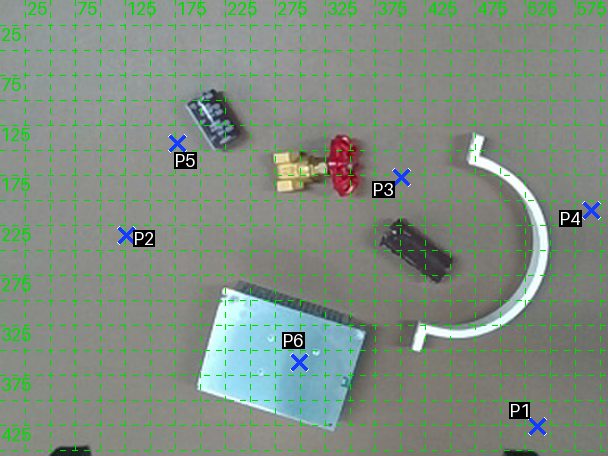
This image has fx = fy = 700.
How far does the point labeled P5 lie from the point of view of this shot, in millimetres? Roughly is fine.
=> 631
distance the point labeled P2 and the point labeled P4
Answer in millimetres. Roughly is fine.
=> 421
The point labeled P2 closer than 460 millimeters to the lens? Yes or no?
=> No.
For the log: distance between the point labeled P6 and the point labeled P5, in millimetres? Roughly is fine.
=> 223
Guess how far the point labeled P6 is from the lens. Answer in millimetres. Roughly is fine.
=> 612
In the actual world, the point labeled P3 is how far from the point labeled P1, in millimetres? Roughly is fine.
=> 265
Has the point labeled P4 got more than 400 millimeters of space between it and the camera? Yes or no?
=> Yes.
